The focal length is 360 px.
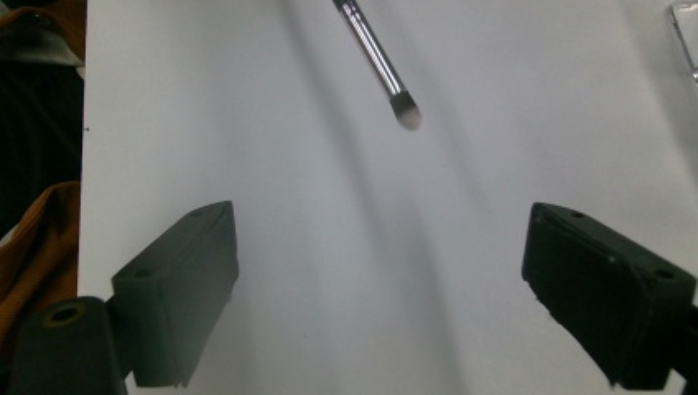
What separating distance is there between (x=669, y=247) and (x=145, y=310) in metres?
0.209

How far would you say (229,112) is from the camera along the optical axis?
0.605ft

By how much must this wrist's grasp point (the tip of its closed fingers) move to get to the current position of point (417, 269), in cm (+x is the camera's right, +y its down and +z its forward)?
(2.3, 2.7, 5.2)

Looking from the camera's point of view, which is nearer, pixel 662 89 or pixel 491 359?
pixel 491 359

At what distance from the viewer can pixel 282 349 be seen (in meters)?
0.157

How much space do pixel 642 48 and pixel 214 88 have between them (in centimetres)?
22.7

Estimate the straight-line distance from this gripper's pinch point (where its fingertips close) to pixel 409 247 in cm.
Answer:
6.0

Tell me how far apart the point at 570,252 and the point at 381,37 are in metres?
0.155

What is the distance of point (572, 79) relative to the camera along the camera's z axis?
0.607 feet

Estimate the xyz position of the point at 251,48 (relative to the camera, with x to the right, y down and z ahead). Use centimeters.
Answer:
(-5.3, -8.0, 19.3)

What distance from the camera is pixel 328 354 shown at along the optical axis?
15.6 cm

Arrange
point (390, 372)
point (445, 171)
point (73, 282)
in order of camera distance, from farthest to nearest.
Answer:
1. point (73, 282)
2. point (445, 171)
3. point (390, 372)

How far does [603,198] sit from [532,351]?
80 mm

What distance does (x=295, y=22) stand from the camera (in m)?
0.197

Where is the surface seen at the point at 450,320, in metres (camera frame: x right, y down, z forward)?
(0.045, 0.055, 0.158)

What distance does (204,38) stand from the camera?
0.196 m

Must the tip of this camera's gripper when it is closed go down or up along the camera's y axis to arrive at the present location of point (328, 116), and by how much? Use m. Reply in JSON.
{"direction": "up", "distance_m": 0.048}

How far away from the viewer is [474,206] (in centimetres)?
17.0

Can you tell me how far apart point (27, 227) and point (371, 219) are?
193mm

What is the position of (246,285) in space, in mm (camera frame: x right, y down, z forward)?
(-47, 41, 164)

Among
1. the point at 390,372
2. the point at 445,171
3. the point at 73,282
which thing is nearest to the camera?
the point at 390,372

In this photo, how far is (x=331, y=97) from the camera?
185 mm

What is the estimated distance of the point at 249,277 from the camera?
16.5 cm

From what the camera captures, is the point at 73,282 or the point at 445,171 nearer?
the point at 445,171

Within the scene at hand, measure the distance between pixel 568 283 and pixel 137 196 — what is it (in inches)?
7.12

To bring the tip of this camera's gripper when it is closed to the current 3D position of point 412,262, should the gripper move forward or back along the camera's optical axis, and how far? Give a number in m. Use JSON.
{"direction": "forward", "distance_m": 0.052}

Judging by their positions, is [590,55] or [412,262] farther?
[590,55]
